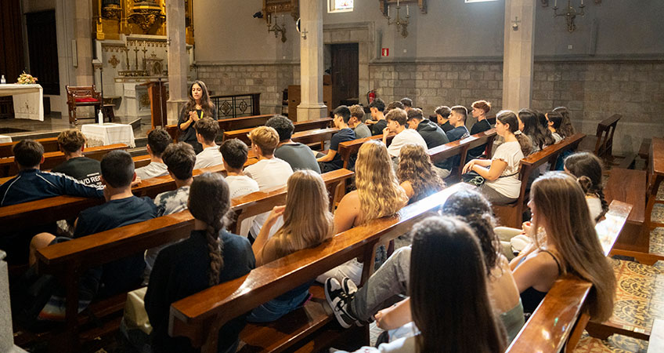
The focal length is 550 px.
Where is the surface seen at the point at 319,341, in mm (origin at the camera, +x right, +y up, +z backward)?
(-60, -815, -2709)

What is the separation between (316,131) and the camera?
23.4 ft

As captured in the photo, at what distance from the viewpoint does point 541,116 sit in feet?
21.0

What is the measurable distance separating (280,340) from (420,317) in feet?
3.84

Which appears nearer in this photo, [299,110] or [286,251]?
[286,251]

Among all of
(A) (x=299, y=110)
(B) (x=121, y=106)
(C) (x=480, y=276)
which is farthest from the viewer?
(B) (x=121, y=106)

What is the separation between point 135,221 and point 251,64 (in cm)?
1304

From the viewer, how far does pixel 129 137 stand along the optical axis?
8453mm

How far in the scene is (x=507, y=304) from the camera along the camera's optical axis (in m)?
2.01

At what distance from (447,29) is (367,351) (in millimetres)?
11581

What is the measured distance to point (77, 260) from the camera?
7.81 feet

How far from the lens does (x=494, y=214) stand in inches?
195

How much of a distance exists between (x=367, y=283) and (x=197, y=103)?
15.6 feet

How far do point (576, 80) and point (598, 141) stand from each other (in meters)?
3.17

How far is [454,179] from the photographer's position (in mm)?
6398

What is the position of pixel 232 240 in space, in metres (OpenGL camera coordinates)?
(-0.43, -0.27, -2.34)

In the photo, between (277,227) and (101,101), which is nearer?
(277,227)

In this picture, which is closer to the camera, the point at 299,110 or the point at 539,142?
the point at 539,142

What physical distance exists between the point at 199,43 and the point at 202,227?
15.0 metres

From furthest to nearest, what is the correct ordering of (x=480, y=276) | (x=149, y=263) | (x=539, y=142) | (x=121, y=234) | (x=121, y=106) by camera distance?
1. (x=121, y=106)
2. (x=539, y=142)
3. (x=149, y=263)
4. (x=121, y=234)
5. (x=480, y=276)

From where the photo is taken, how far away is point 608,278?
2264 mm

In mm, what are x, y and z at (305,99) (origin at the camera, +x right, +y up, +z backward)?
(-524, 1541, -10945)

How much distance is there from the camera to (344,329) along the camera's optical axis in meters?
2.81
